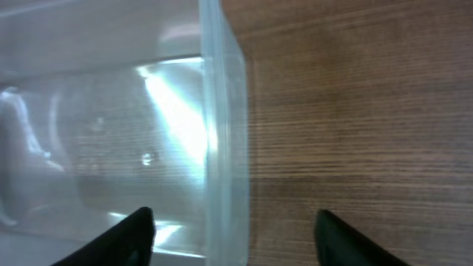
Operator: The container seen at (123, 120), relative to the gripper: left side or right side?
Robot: Left.
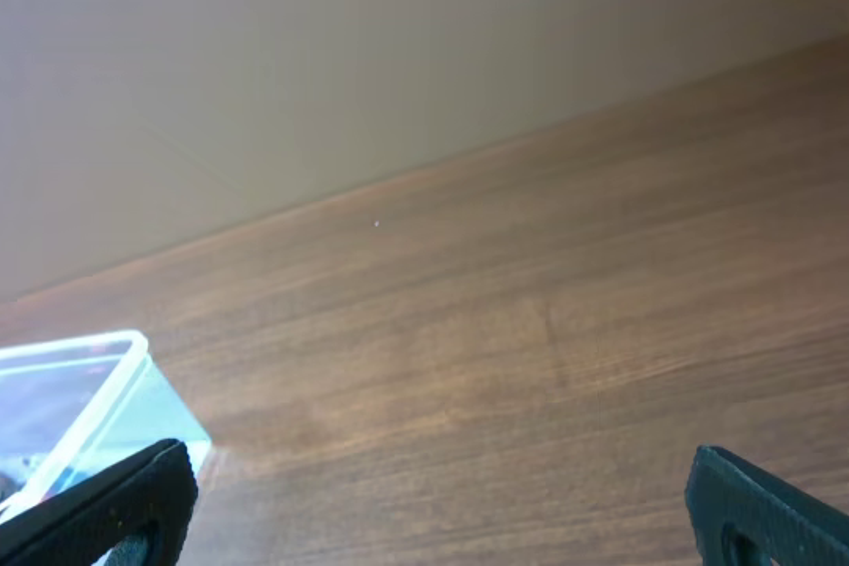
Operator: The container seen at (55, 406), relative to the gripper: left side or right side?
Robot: Left.
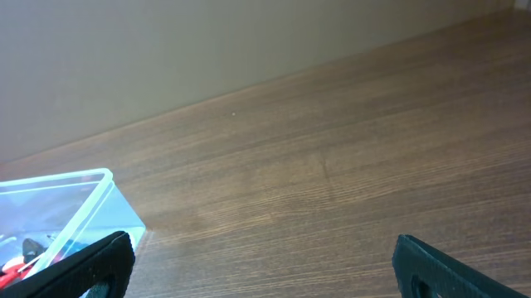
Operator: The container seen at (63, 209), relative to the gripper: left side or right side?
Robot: Left.
